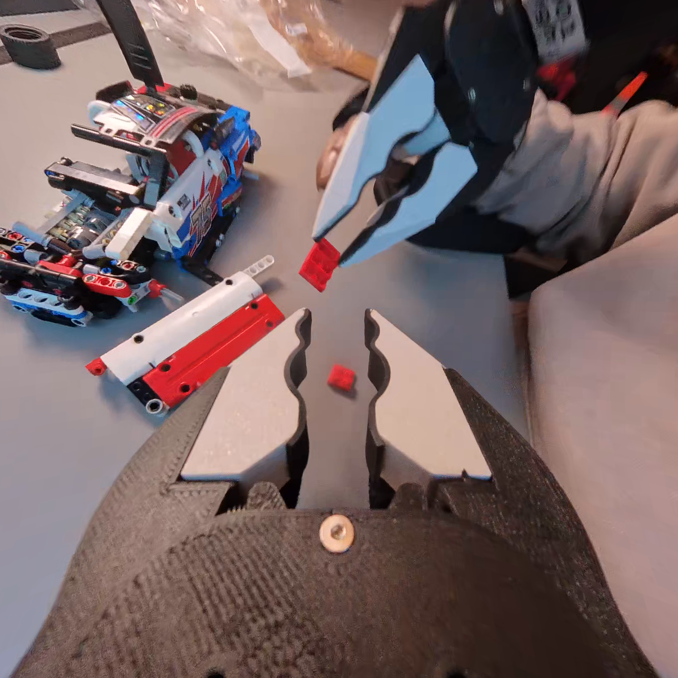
Q1. camera to the grey table at (422, 293) distance pls
A1. approximately 10.5 inches

Q2. The point at (79, 116) vs the point at (260, 438), which is nearer the lens?
A2. the point at (260, 438)

Q3. Between the point at (365, 376) and the point at (276, 179), which is nearer the lens?
A3. the point at (365, 376)

Q4. What is the distance between the camera and the small red brick at (341, 376)?
A4. approximately 7.7 inches

Q5. What's the camera's distance to the point at (470, 234)?
A5. approximately 12.1 inches

Q6. Tell me the distance from the camera to the point at (85, 206).
A6. approximately 7.4 inches

Q7. How far is the grey table at (422, 293) located from the small red brick at (341, 376)?
A7. approximately 4.9 inches

Q8. Is the separation between the point at (222, 264) and the camera under 20 inches? Reply YES or NO.
A8. YES

